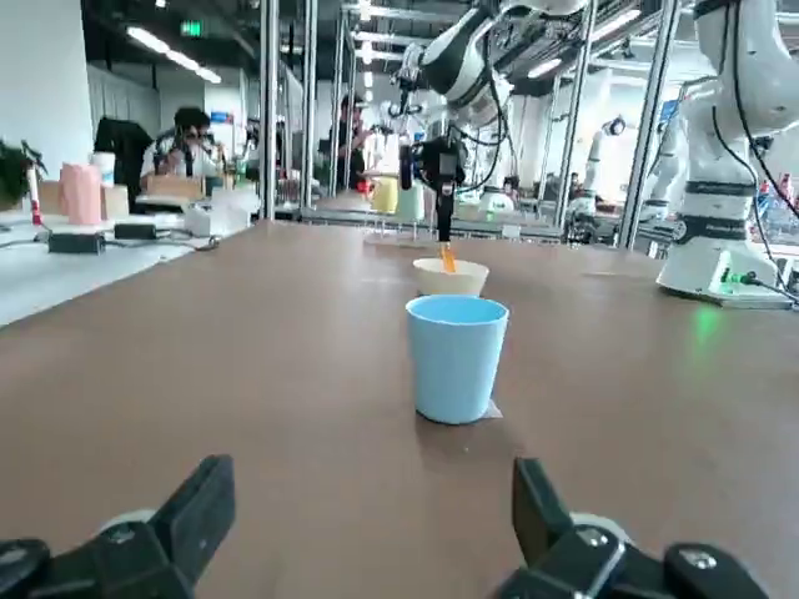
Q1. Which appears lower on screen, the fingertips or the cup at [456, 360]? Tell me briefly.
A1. In the camera image, the fingertips appear lower than the cup at [456, 360].

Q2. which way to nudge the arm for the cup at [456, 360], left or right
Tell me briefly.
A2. From the hand's current position, the cup at [456, 360] is to the right.

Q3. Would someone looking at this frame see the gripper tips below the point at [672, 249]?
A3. Yes.

